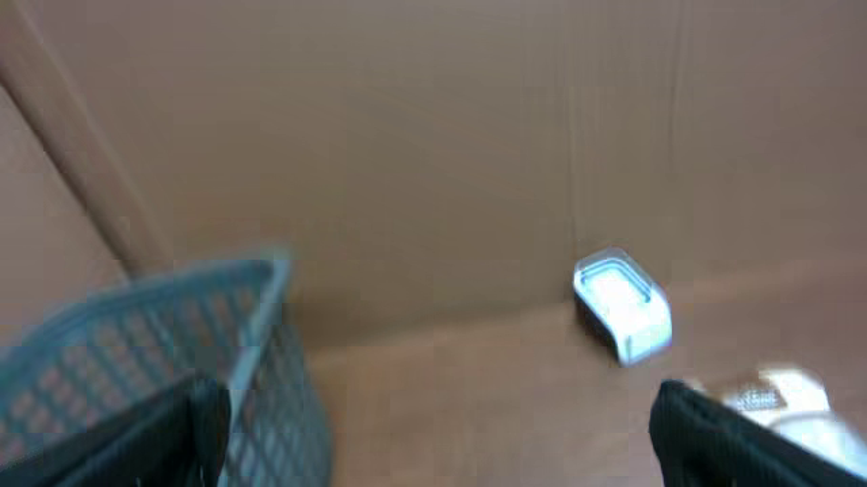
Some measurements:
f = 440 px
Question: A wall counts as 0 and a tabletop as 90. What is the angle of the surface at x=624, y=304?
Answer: 69 deg

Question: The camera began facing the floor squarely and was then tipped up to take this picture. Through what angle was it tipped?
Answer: 63 deg

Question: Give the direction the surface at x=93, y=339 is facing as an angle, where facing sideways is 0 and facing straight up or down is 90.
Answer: 5 deg

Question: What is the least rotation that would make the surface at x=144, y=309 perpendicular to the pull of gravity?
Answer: 89 deg

